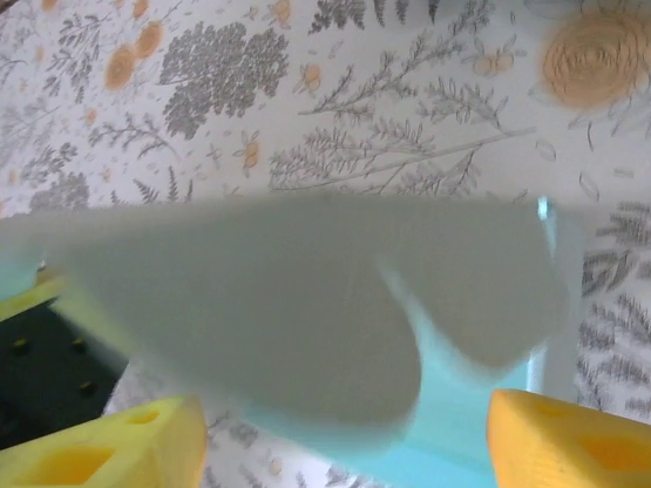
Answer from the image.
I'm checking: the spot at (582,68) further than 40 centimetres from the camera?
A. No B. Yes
A
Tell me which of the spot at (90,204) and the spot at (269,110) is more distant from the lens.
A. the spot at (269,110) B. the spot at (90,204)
B
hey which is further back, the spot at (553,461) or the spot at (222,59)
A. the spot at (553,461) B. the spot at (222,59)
B
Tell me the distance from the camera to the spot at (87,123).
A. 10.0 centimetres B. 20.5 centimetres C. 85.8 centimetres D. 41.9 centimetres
D
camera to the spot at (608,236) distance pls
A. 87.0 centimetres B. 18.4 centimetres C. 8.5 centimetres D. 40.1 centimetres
B
